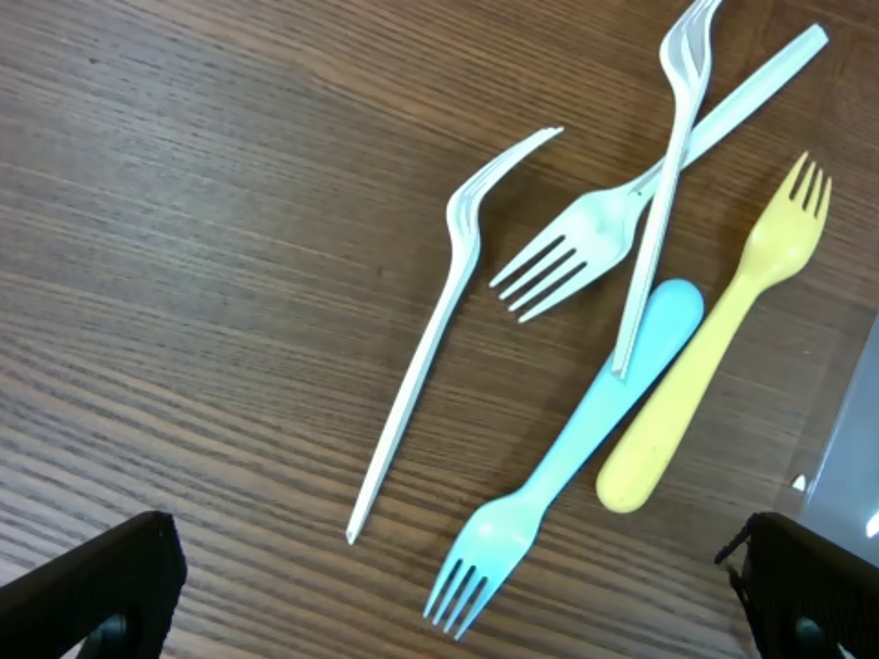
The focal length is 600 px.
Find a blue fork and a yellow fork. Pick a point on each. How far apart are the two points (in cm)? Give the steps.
Blue fork: at (566, 458), depth ≈ 22.2 cm
Yellow fork: at (722, 348), depth ≈ 23.0 cm
Offset in the image plane ≈ 7.4 cm
Depth offset = 23.0 − 22.2 = 0.8 cm
Total distance = √(offset in the image plane² + depth offset²) = √(7.4² + 0.8²) = 7.4 cm
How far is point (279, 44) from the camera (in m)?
0.214
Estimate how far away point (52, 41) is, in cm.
20.6
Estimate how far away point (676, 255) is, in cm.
23.2
